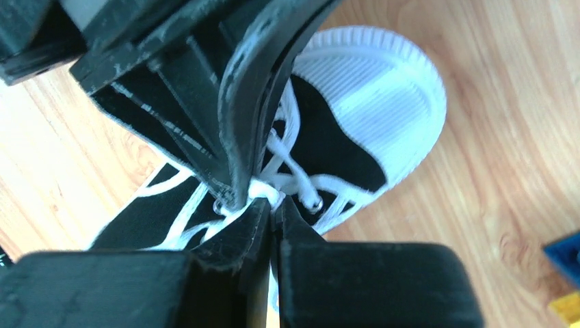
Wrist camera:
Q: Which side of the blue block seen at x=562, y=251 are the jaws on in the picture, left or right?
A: left
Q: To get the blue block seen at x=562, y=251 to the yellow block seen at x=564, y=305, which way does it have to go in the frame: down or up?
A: down
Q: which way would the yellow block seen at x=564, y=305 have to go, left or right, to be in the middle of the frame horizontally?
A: left
